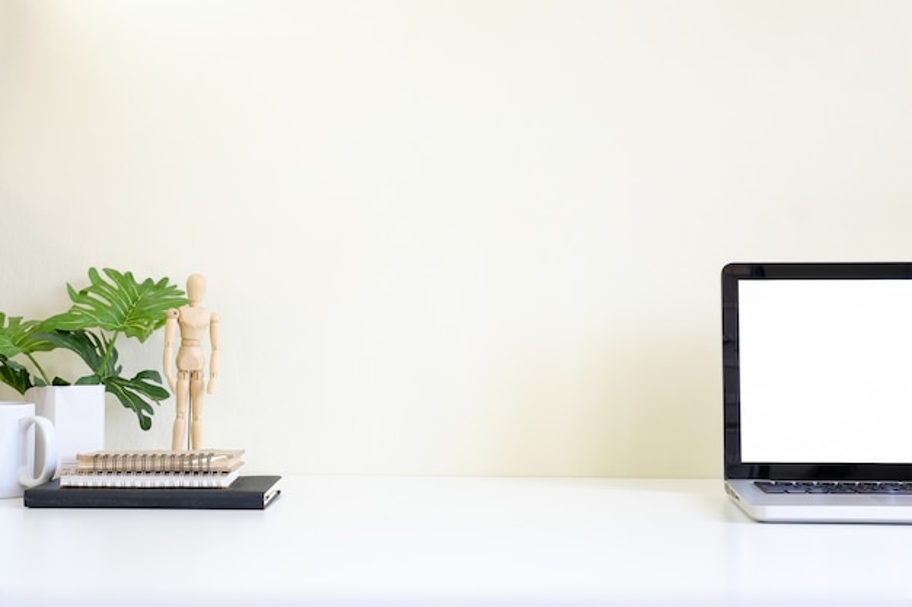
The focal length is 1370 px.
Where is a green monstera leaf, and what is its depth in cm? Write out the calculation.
Position in the image: (118, 304)
Endpoints: (42, 323), (185, 297)
Span in pixels = √((185 - 42)² + (323 - 297)²) = 145 px
Real span ≈ 14.4 cm
Distance from the camera = focal length · real span / span in pixels = 1370 · 14.4 / 145 = 136.1 cm
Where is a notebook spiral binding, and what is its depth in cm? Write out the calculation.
Position in the image: (152, 462)
Endpoints: (92, 463), (211, 462)
Span in pixels = √((211 - 92)² + (463 - 462)²) = 119 px
Real span ≈ 10.7 cm
Distance from the camera = focal length · real span / span in pixels = 1370 · 10.7 / 119 = 123.2 cm
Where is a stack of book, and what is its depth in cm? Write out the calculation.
Position in the image: (156, 482)
Endpoints: (25, 491), (278, 479)
Span in pixels = √((278 - 25)² + (491 - 479)²) = 253 px
Real span ≈ 22.7 cm
Distance from the camera = focal length · real span / span in pixels = 1370 · 22.7 / 253 = 122.9 cm
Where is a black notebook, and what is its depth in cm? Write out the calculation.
Position in the image: (160, 497)
Endpoints: (24, 497), (277, 494)
Span in pixels = √((277 - 24)² + (497 - 494)²) = 253 px
Real span ≈ 22.4 cm
Distance from the camera = focal length · real span / span in pixels = 1370 · 22.4 / 253 = 121.3 cm
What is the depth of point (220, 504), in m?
1.205
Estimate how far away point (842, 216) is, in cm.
141.2
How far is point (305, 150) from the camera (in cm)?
143.3
